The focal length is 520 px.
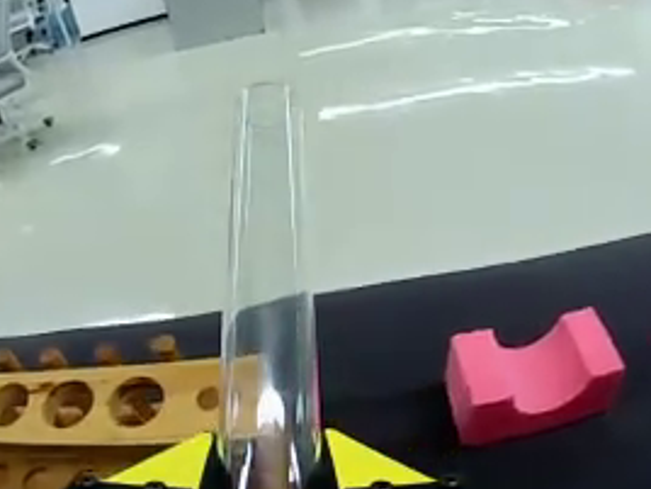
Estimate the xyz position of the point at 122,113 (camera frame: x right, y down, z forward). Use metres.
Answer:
(-1.175, -0.775, 2.772)

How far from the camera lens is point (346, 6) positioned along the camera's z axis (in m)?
3.819

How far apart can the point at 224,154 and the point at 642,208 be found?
1738 mm

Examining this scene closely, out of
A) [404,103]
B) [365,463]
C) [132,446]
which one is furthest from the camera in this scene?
[404,103]

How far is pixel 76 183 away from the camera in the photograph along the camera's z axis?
218.6 centimetres

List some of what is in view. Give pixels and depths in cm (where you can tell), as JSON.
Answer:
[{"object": "pink block", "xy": [535, 378], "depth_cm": 22.5}, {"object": "clear glass test tube", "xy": [263, 271]}]

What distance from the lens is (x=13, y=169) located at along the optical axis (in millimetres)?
2446

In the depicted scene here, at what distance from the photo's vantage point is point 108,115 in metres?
2.775

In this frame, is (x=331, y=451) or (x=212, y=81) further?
(x=212, y=81)

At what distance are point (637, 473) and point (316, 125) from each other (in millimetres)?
2252

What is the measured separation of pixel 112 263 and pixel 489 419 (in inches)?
66.31

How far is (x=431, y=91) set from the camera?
8.191 feet

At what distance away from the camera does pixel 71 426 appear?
0.524 feet

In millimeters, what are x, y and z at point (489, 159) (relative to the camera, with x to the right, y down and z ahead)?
(660, -340, 1974)

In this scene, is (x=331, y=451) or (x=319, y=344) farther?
(x=319, y=344)

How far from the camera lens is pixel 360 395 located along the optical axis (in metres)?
0.259

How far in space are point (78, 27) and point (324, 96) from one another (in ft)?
10.582

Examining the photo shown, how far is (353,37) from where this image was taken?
3229 mm
